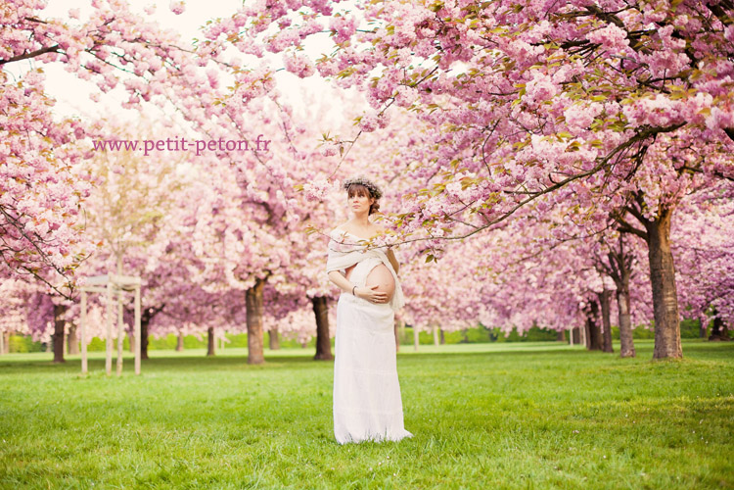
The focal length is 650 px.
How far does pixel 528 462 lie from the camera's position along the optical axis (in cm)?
462

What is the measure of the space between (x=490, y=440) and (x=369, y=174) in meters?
13.4

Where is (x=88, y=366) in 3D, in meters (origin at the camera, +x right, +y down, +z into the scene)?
(-11.16, 4.85, 25.89)

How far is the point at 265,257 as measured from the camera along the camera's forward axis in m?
22.8

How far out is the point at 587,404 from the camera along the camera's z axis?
8047 millimetres

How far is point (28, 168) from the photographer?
23.5 ft

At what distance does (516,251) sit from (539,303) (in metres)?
13.7

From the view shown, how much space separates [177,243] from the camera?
87.2ft

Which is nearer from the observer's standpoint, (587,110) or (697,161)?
(587,110)

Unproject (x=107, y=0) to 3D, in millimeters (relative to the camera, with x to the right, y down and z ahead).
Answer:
(-3354, -3152, 8336)

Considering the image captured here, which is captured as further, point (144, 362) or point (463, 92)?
point (144, 362)

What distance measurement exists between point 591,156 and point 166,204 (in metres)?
24.5

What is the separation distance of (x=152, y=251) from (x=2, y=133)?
737 inches

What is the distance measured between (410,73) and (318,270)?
17.9m

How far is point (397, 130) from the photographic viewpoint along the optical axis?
2012cm

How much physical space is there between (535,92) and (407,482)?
2.85m

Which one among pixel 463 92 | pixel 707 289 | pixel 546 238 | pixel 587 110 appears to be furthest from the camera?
pixel 707 289

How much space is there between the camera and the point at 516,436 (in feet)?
18.6

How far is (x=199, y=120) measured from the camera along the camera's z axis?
29.5ft

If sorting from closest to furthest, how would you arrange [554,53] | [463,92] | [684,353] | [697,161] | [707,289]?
[554,53] < [463,92] < [697,161] < [684,353] < [707,289]

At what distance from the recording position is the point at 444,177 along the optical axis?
5902 mm

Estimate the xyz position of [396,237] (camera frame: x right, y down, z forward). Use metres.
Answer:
(0.24, -0.06, 5.29)

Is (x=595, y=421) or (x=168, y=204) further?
(x=168, y=204)
